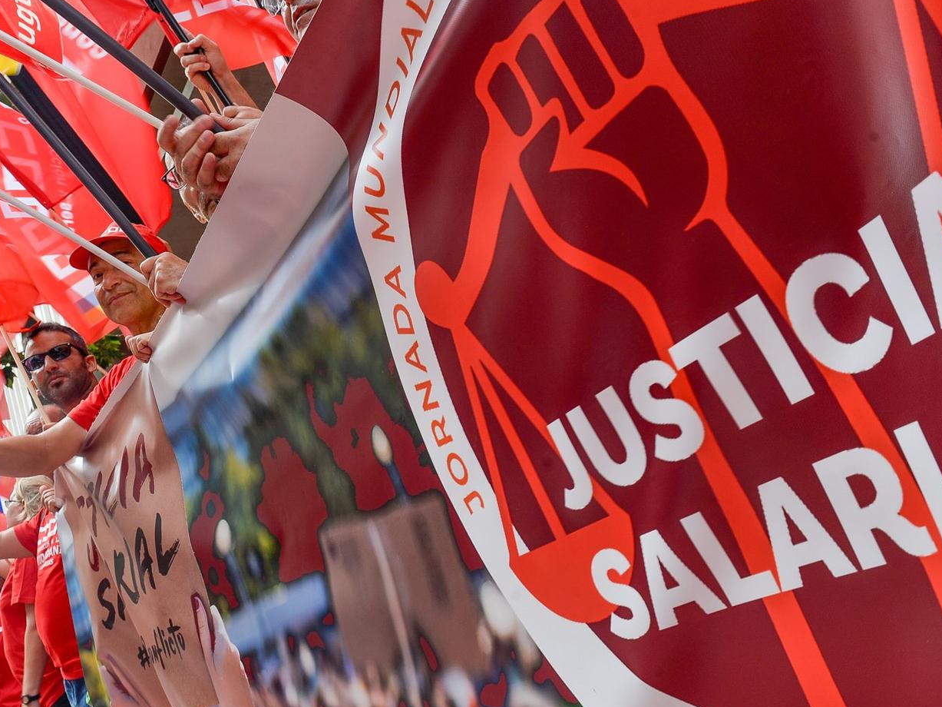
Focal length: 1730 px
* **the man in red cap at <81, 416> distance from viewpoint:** 3.96 meters
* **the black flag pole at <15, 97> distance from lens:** 4.41 meters
